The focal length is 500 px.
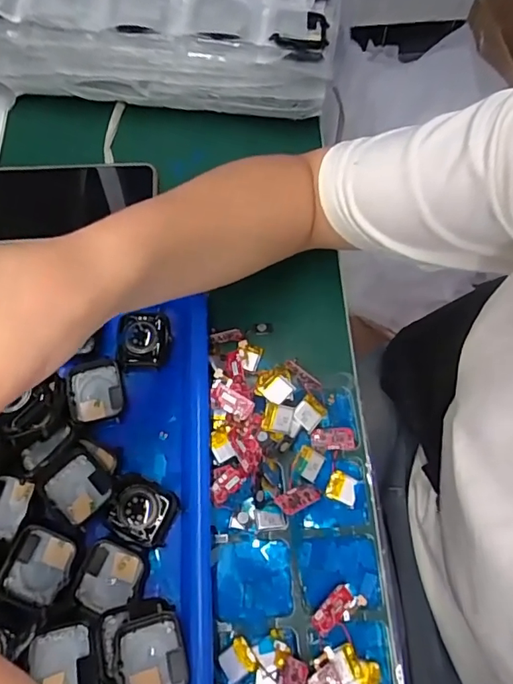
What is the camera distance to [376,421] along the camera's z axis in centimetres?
54.1

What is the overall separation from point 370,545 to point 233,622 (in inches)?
3.86

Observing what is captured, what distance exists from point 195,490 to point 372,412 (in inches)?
10.97

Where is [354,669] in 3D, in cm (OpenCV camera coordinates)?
(5.8, 19.2, 29.4)

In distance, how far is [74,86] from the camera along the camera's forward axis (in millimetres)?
437

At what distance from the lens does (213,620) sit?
0.997ft

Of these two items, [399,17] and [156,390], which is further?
[399,17]

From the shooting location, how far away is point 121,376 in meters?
0.348

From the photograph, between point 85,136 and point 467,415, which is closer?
point 467,415

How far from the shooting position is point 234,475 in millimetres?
330

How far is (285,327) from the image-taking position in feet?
1.266

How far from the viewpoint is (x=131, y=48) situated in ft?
1.325

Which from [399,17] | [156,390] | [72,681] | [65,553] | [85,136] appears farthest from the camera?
[399,17]

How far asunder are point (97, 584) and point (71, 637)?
0.030 meters

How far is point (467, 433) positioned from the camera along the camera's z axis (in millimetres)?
314

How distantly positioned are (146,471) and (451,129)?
27.4 cm

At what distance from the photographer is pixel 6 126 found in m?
0.475

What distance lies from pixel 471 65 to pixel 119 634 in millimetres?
840

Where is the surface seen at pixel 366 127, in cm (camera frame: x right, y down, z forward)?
(17.5, -34.0, 79.7)

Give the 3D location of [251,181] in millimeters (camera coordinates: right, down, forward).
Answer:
(-3, -99, 311)

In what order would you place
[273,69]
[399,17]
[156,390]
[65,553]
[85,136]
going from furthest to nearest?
[399,17] > [85,136] > [273,69] > [156,390] > [65,553]

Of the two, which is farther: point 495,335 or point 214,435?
point 214,435

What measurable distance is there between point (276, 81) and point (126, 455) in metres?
0.321
